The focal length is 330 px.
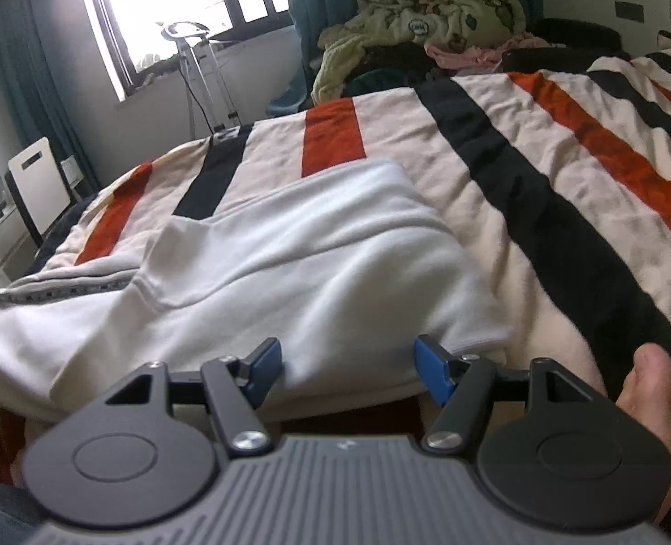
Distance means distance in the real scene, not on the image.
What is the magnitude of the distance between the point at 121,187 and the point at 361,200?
1.965ft

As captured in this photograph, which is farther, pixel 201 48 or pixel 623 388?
pixel 201 48

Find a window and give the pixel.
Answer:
(137,21)

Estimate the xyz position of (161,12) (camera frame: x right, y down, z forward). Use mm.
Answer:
(-982, -1408, 1219)

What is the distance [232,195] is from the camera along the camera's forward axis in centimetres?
45.5

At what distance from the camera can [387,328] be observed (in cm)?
14.8

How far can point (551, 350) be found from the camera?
170mm

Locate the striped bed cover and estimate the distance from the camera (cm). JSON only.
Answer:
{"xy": [544, 176], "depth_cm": 30.5}

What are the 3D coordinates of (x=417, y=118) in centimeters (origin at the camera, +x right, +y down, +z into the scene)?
(12.8, -24.3, 47.8)

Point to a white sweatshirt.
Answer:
(297, 252)

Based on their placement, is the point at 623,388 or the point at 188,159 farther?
the point at 188,159

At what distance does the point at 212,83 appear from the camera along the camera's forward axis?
1396 mm

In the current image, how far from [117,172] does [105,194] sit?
4.422ft

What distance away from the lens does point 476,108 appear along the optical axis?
1.519 feet

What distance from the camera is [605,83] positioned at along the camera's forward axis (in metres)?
0.415

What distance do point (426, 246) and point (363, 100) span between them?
0.508 metres

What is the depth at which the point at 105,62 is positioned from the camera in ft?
4.042

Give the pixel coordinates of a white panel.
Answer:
[40,185]

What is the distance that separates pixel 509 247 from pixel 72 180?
202.7 cm

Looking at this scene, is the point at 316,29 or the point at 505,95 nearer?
the point at 505,95

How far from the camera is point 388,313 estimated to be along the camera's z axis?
0.494 feet

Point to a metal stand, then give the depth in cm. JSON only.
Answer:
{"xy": [195, 61], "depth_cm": 116.5}
